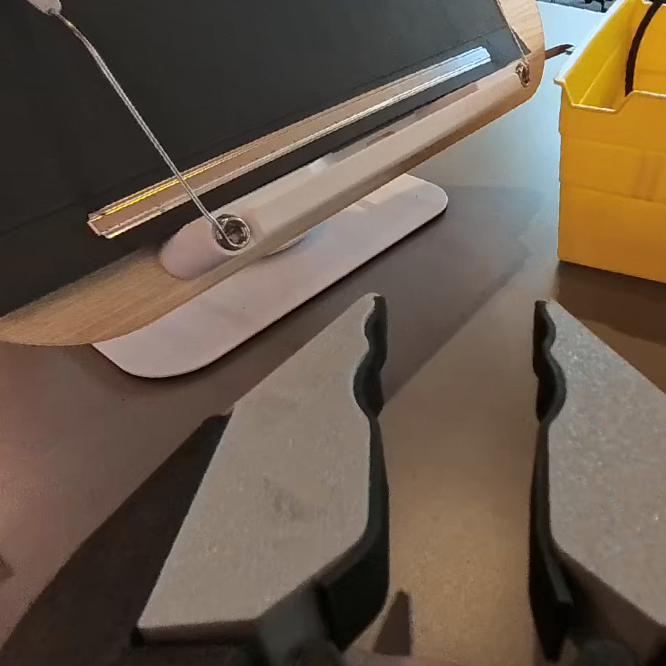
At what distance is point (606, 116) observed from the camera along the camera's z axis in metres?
0.234

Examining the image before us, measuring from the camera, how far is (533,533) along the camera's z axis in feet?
0.243

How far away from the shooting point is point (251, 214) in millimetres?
194

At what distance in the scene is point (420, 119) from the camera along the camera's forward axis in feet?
0.782

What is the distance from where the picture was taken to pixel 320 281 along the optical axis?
31.9 centimetres

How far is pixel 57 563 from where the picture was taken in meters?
0.220

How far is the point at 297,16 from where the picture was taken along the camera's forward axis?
0.230m

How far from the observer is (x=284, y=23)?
0.742 feet

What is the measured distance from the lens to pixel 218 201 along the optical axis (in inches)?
8.06
